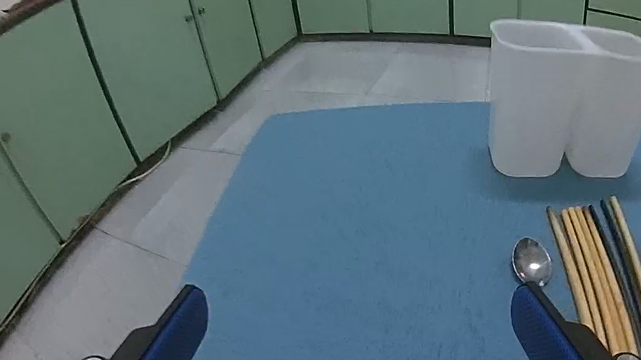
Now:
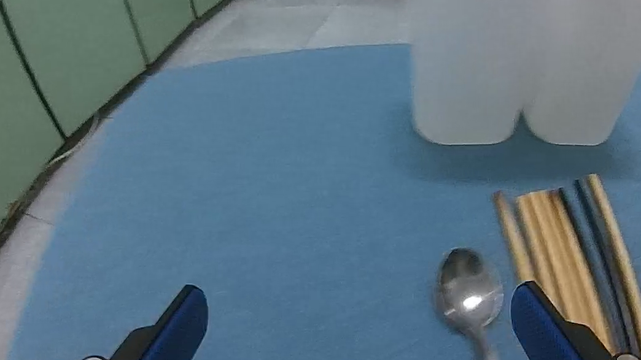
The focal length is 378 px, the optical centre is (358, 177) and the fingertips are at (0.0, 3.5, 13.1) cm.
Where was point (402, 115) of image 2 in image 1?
[482, 157]
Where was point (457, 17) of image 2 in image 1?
[524, 92]
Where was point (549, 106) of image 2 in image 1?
[583, 151]
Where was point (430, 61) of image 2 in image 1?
[503, 121]
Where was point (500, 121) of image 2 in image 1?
[550, 161]
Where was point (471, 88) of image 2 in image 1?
[532, 138]
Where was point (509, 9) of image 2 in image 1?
[557, 88]
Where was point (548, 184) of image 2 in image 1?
[583, 202]
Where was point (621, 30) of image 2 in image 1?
[630, 98]
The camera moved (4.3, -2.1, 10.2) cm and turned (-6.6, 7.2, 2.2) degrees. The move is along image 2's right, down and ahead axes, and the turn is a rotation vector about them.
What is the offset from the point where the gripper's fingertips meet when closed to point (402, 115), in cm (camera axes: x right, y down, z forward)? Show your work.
Match in image 1: (482, 157)
Lens distortion: too large to triangulate
Estimated depth ≈ 25.2 cm
Right of the camera = (x - centre x) * depth / focal length = (402 - 358) * 25.2 / 378 = 2.9 cm
Down from the camera = (y - centre y) * depth / focal length = (115 - 177) * 25.2 / 378 = -4.1 cm
From the fingertips = (right, down, depth) - fingertips = (2.9, -4.1, 25.2) - (0.0, 3.5, 13.1) = (2.9, -7.6, 12.1) cm
Is that point where the fingertips would close? no
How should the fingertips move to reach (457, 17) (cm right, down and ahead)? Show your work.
Match in image 1: (524, 92)
Lens distortion: too large to triangulate
Estimated depth ≈ 16.4 cm
Right of the camera ≈ 4.7 cm
Down from the camera ≈ -7.6 cm
From the fingertips = (right, down, depth) - fingertips = (4.7, -7.6, 16.4) - (0.0, 3.5, 13.1) = (4.7, -11.1, 3.3) cm
Is that point where the fingertips would close? no
